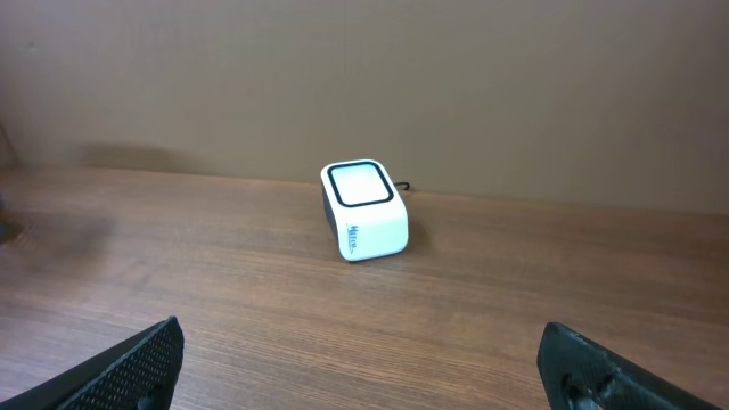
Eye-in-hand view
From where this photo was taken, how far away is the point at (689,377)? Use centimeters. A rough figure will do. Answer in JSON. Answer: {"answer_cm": 29}
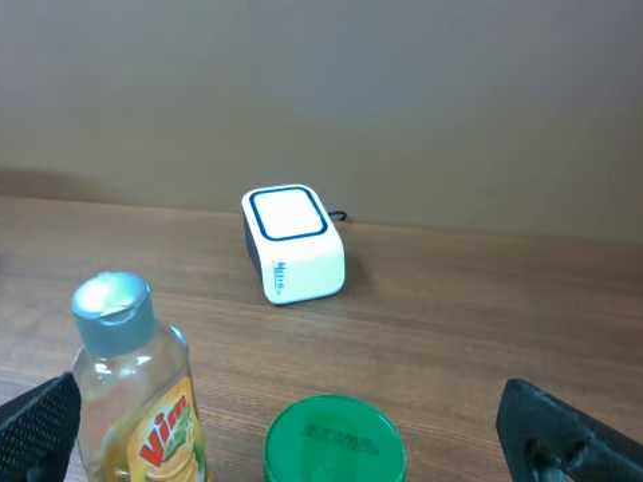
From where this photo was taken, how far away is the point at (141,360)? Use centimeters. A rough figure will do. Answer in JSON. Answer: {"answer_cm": 18}
